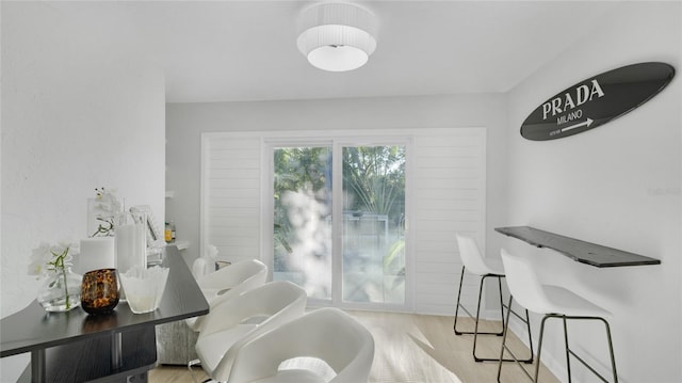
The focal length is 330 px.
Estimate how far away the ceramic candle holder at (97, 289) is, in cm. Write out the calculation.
Edges: (100, 269), (100, 315)
True size ≈ 14.5 cm
Apparent size = 315 - 269 = 46 px
Distance from the camera = focal length * true size / apparent size = 330 * 14.5 / 46 = 104.0 cm
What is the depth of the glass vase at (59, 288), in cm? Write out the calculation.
Edges: (38, 290), (80, 290)
True size ≈ 13.6 cm
Apparent size = 80 - 38 = 42 px
Distance from the camera = focal length * true size / apparent size = 330 * 13.6 / 42 = 106.9 cm
